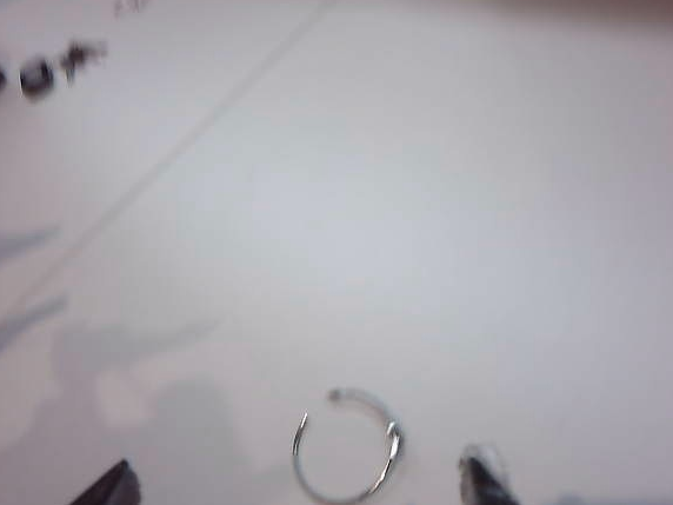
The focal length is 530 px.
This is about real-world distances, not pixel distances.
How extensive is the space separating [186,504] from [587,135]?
31.6 cm

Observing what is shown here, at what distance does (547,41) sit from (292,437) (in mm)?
339

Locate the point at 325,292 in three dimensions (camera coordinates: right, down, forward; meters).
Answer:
(-0.007, 0.025, 0.329)

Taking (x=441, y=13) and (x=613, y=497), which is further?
(x=441, y=13)

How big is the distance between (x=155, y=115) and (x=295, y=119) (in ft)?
0.532

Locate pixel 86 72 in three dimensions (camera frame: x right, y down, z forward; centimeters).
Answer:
(-29.2, -21.1, 64.0)

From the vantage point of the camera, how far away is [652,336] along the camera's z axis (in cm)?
24.9

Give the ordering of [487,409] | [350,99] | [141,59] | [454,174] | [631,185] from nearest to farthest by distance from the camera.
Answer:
[487,409] < [631,185] < [454,174] < [350,99] < [141,59]

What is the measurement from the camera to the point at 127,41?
654mm

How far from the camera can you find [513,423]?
24.6 cm

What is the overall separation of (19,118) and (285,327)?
0.489 meters

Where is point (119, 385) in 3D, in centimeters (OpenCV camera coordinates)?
(-13.5, 8.3, 33.8)

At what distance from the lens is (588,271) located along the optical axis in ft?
0.916

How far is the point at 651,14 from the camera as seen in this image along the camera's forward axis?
1.267 feet

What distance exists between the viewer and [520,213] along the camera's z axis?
31.6 cm

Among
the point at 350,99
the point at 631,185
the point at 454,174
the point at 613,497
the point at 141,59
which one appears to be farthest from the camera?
the point at 141,59

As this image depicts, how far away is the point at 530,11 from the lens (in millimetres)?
435

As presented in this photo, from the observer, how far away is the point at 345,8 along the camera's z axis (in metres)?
0.533

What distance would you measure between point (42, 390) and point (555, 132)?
1.232 ft

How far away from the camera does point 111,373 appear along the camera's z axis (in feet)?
1.137

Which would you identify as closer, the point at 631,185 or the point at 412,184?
the point at 631,185

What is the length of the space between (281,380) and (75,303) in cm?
19.1
